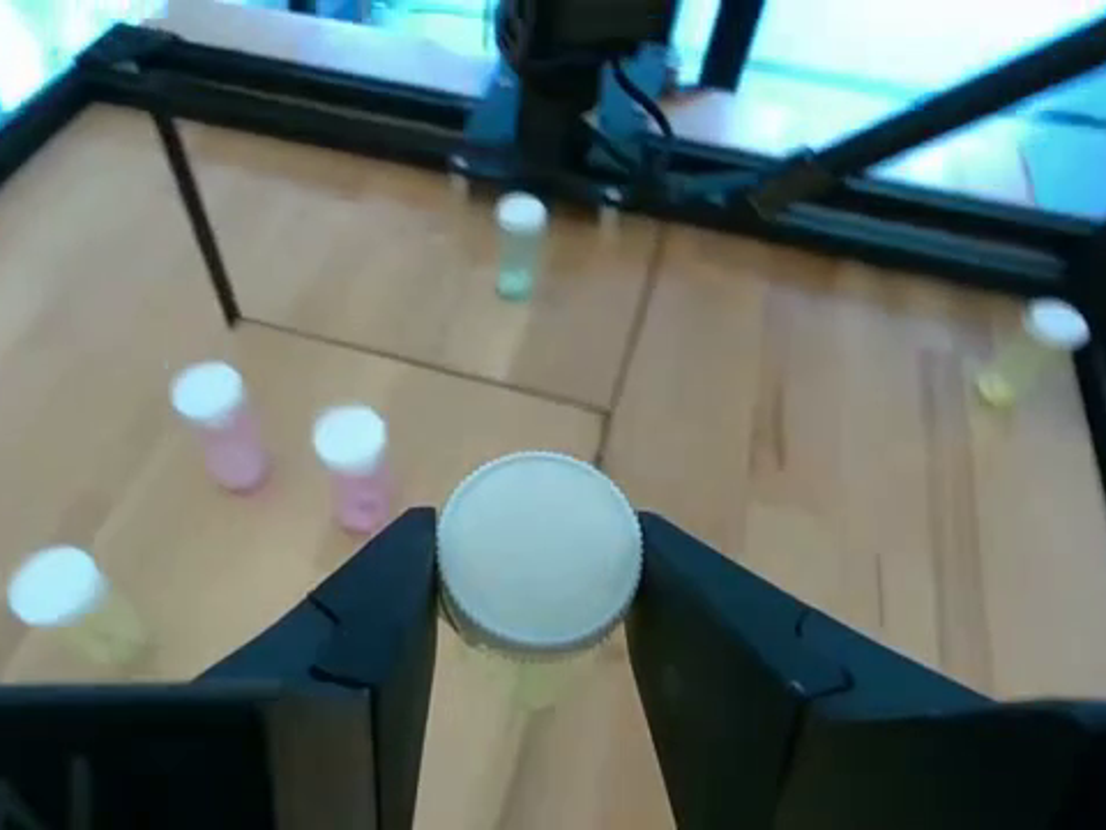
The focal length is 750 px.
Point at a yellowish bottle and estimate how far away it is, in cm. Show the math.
Position in the image: (1054, 326)
Edges: (978, 389), (1074, 310)
Apparent size = √((1074 − 978)² + (389 − 310)²) = 124 px
Physical size ≈ 6.5 cm
Distance = focal length × physical size / apparent size = 750 × 6.5 / 124 = 39.3 cm
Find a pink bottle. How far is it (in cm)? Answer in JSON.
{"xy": [210, 400], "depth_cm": 28.6}
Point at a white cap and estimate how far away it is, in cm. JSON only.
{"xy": [61, 586], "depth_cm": 24.0}
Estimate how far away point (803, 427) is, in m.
0.42
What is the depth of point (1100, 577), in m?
0.37
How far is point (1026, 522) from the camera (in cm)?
39.0
